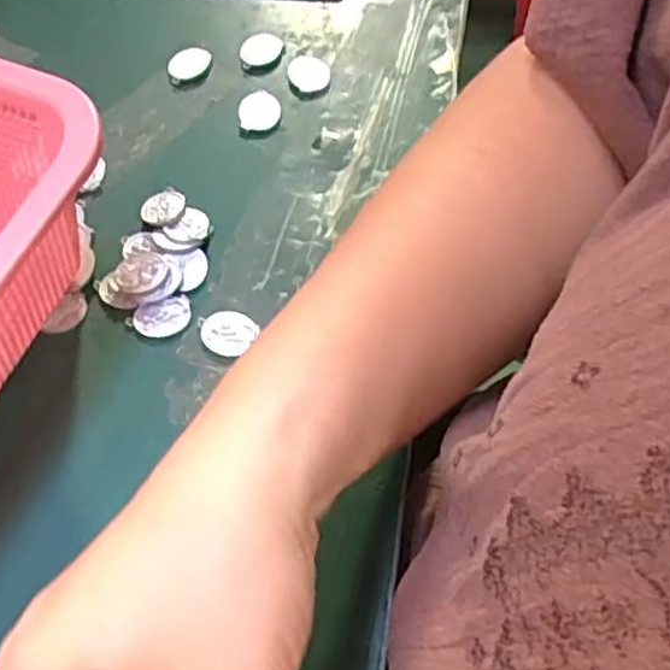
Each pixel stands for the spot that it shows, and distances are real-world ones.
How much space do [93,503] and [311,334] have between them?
0.142 meters

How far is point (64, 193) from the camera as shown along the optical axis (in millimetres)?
302

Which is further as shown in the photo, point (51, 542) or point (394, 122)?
point (394, 122)

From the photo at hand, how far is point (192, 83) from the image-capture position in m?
0.424

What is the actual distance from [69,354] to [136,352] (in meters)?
0.029

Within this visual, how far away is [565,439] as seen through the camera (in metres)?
0.171

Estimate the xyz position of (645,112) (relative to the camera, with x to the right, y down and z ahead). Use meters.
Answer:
(0.096, -0.069, 0.248)

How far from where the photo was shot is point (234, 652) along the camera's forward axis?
0.178 meters

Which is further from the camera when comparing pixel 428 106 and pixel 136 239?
pixel 428 106

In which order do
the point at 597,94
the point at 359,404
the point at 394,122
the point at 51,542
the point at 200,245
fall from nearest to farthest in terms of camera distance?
1. the point at 359,404
2. the point at 597,94
3. the point at 51,542
4. the point at 200,245
5. the point at 394,122

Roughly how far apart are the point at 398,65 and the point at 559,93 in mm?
185

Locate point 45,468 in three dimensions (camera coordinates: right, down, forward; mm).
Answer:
(-117, 54, 315)

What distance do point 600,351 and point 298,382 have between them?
0.242ft

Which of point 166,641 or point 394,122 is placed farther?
point 394,122

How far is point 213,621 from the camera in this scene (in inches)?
7.01

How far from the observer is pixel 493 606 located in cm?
18.8

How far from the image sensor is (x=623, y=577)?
154 millimetres

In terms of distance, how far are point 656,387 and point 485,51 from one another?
1499mm

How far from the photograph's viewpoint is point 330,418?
204 millimetres

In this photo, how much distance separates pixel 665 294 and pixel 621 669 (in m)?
0.075

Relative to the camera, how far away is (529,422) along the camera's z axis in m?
0.184

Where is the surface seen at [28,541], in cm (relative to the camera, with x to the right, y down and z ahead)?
(-11.7, 7.9, 29.9)

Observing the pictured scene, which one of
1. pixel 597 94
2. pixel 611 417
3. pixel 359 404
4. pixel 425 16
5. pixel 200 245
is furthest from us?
pixel 425 16
